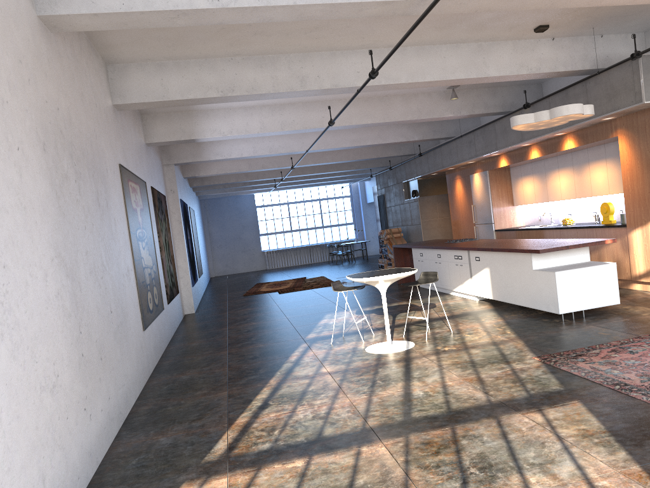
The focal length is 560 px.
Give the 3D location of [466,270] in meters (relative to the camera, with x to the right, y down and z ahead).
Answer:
(2.07, 0.25, 9.92)

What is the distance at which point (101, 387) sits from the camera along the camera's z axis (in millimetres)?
4692

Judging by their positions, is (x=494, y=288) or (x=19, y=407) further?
(x=494, y=288)

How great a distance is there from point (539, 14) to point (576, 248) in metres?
3.16

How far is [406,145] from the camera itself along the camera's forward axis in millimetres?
16980

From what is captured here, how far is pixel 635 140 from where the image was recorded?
8.42 metres

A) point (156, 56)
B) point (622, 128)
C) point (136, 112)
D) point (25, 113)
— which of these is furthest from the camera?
point (136, 112)

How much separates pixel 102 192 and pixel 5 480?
366 centimetres

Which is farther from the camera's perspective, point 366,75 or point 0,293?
point 366,75

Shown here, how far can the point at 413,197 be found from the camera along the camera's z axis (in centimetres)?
1722

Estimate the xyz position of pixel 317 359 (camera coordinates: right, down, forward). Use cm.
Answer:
(-39, 127, 688)

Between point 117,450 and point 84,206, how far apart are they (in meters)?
2.10

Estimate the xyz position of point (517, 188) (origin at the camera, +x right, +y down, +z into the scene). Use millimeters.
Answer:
(3901, -1575, 13050)

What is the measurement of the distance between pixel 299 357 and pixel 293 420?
2.36 metres

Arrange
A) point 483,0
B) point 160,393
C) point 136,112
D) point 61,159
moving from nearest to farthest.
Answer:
point 61,159
point 483,0
point 160,393
point 136,112

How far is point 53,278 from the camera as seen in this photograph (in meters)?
3.82

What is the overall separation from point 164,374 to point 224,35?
4.21 meters

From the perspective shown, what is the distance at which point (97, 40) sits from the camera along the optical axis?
6267 mm

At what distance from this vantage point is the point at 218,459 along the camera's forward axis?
4.13 m

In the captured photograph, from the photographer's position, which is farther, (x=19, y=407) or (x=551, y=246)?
(x=551, y=246)

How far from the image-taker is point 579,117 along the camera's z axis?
25.5ft

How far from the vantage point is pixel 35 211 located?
3.64m

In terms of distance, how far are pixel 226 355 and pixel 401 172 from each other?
1131 centimetres
